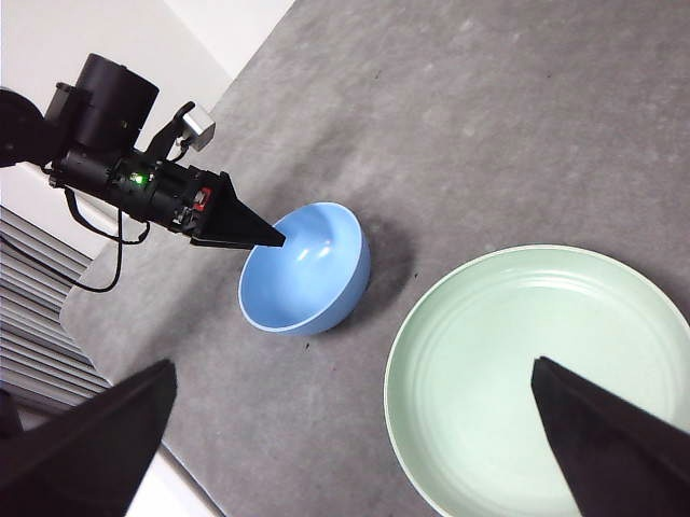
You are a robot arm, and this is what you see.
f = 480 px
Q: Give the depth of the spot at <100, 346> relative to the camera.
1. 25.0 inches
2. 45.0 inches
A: 1.
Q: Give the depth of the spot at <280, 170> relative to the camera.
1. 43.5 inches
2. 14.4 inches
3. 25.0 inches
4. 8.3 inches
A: 3.
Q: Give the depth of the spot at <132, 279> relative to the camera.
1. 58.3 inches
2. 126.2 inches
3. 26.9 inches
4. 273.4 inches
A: 3.
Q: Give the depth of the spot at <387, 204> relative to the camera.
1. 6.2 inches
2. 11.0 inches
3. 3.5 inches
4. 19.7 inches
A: 4.
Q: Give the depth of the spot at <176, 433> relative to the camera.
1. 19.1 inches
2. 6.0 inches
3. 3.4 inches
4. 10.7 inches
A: 1.
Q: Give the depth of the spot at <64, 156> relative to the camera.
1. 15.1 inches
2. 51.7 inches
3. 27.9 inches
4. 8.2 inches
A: 1.
